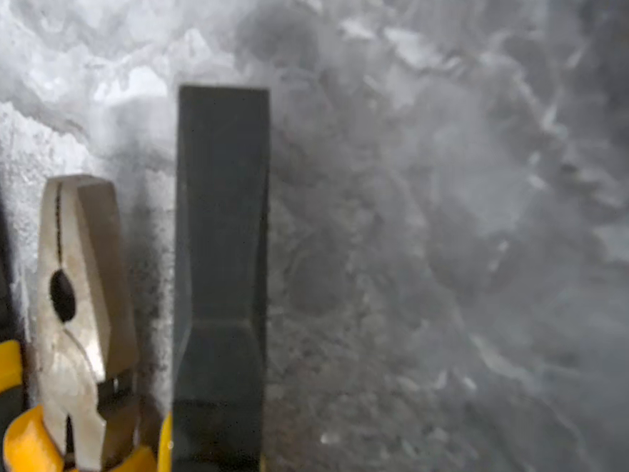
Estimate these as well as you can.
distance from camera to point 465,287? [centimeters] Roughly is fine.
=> 7 centimeters
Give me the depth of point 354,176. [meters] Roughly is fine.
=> 0.07 meters
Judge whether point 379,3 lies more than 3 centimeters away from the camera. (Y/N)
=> Y
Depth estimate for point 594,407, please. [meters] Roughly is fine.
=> 0.07 meters
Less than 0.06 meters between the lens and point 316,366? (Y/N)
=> N
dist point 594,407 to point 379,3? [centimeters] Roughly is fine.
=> 5 centimeters
